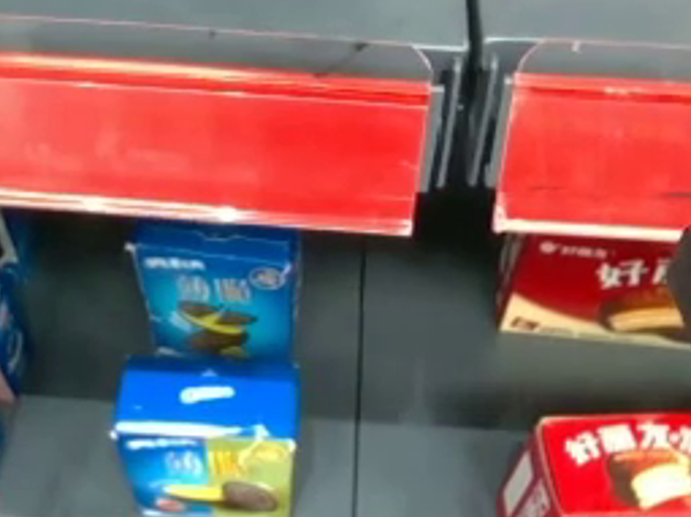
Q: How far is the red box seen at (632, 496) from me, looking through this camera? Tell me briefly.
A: About 475 millimetres from the camera.
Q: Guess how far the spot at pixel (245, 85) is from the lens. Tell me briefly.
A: Estimated at 211 millimetres.
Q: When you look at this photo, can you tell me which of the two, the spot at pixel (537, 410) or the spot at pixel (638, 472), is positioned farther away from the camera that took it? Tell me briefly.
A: the spot at pixel (537, 410)
